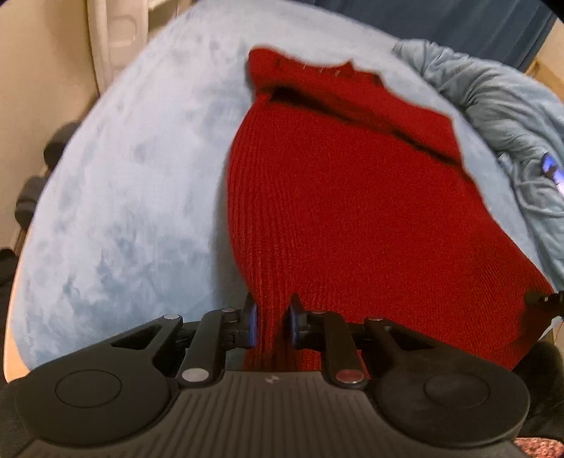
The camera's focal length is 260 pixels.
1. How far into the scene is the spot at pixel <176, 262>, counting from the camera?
Roughly 21.9 centimeters from the viewpoint.
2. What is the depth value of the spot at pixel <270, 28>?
Depth: 61.2 centimeters.
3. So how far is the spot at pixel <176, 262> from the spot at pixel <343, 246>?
About 15.8 centimeters apart.
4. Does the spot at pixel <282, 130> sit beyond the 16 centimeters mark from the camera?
yes
